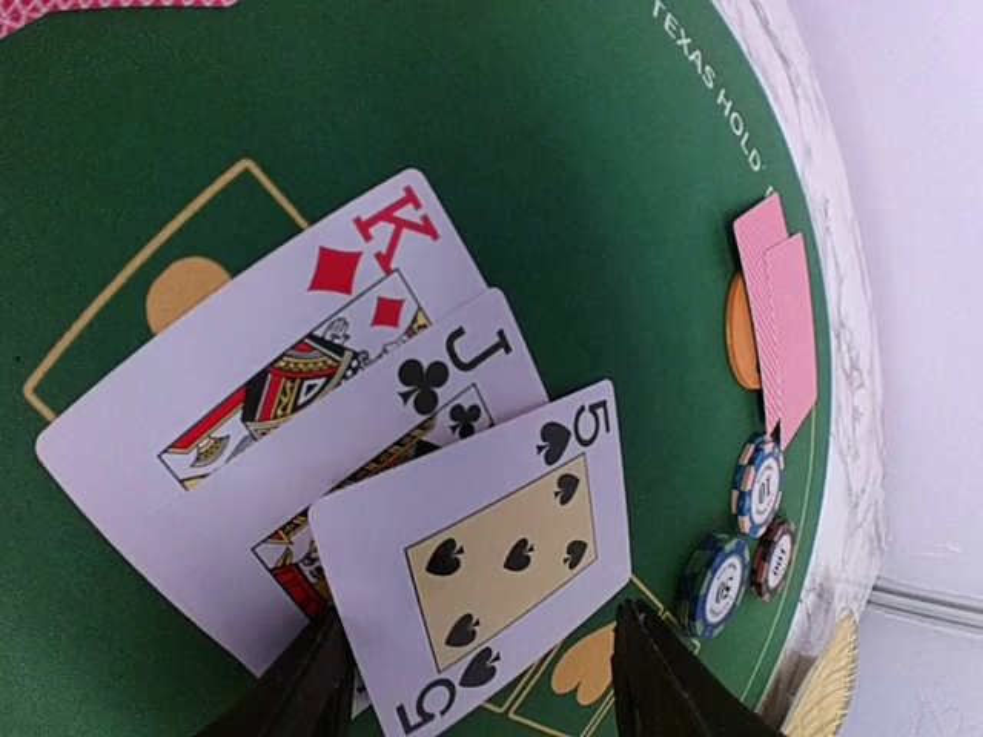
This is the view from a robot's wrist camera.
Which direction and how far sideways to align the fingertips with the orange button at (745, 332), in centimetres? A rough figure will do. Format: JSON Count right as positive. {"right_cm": 10}
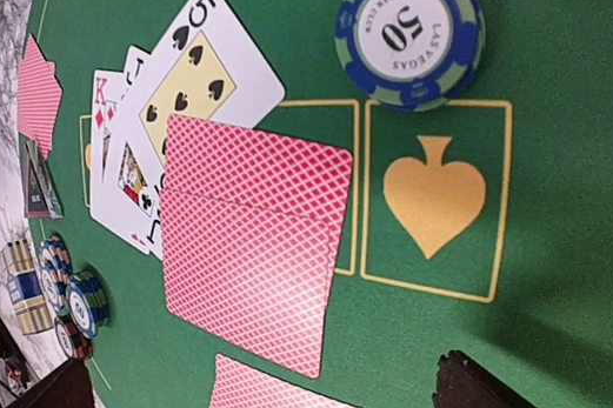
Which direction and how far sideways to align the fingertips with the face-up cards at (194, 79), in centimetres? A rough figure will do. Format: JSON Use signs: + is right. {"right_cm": -3}
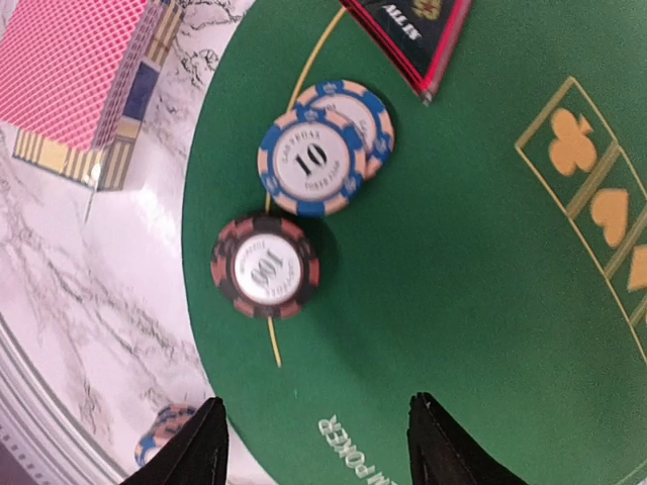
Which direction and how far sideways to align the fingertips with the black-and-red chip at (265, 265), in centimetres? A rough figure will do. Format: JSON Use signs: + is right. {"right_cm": -2}
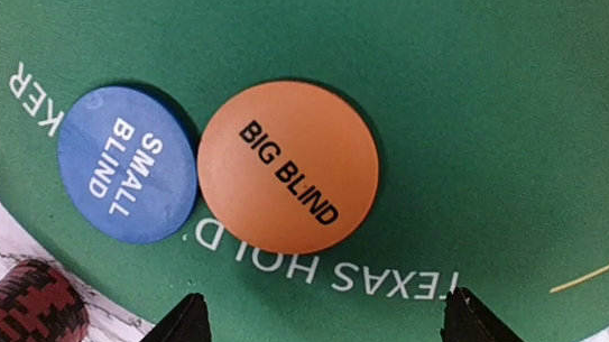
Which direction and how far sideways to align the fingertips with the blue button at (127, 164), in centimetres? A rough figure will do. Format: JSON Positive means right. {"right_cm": -6}
